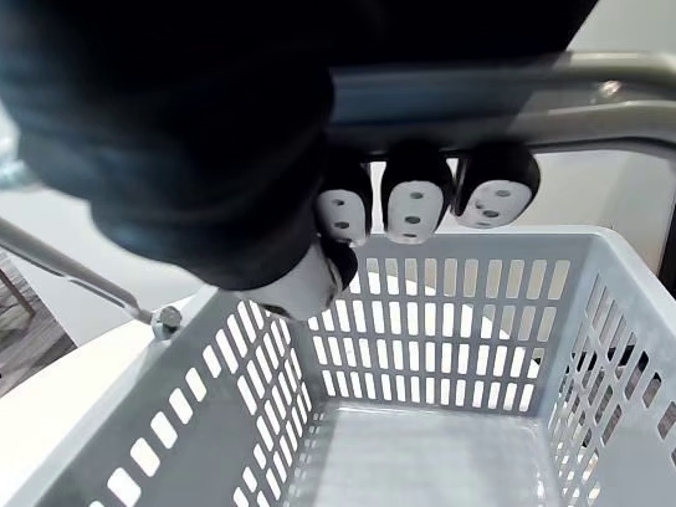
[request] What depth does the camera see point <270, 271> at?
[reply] 77 millimetres
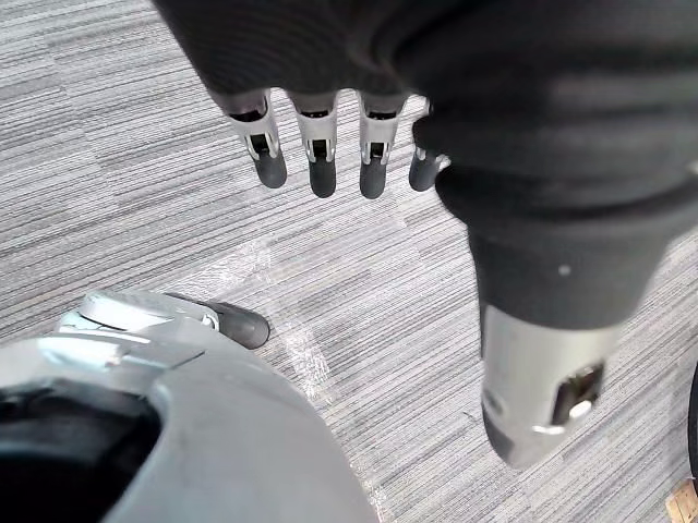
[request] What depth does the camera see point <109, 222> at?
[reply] 518 millimetres
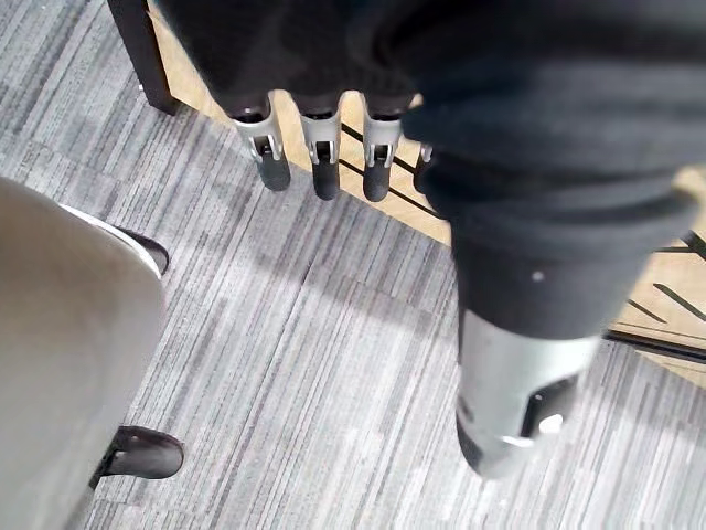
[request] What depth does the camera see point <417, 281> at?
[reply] 774 millimetres
